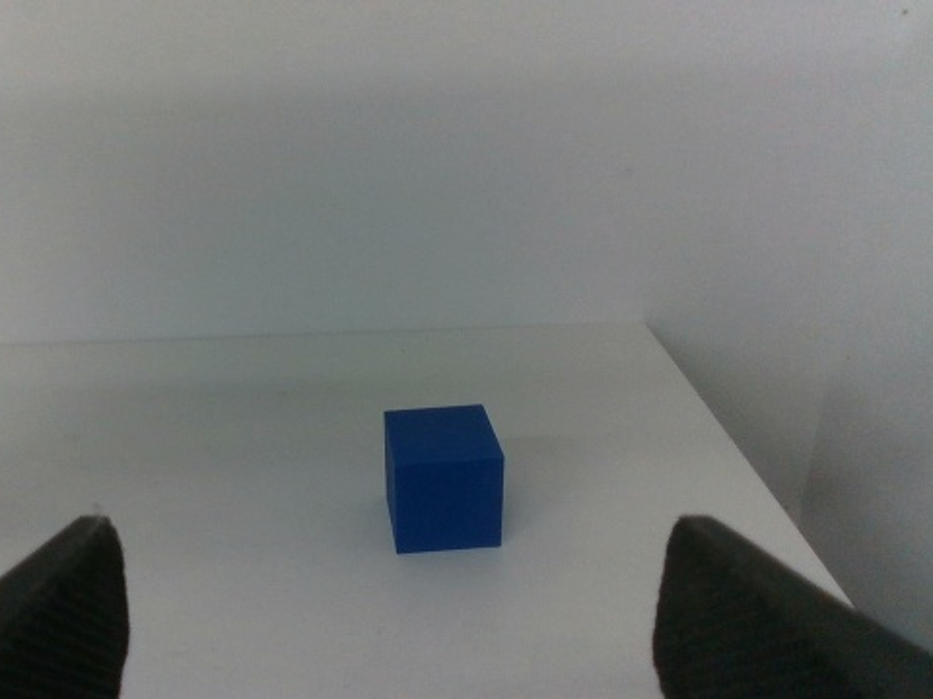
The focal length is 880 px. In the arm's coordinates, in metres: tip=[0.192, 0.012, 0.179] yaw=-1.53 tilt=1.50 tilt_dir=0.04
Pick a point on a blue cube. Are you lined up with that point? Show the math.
Blue cube: at (444, 478)
Going straight down, the gripper lands: below the picture
Gap right in the picture ~ 0.036 m
Gap up in the picture ~ 0.241 m
Picture right, in the arm's axes = (cos(yaw), sin(yaw)) = (cos(-1.53), sin(-1.53)) = (0.041, -0.999)
Picture up, in the arm's axes = (-sin(yaw), cos(yaw)) = (0.999, 0.041)
Move = gap right * picture right + gap up * picture up = 0.036 * (0.041, -0.999) + 0.241 * (0.999, 0.041) = (0.242, -0.026) m
Goal = tip + move = (0.192, 0.012) + (0.242, -0.026) = (0.434, -0.014) m
Distance to move = sqrt(0.242**2 + (-0.026)**2) = 0.243 m
Lined up (within 0.02 m)? 0.243 >= 0.02, so no
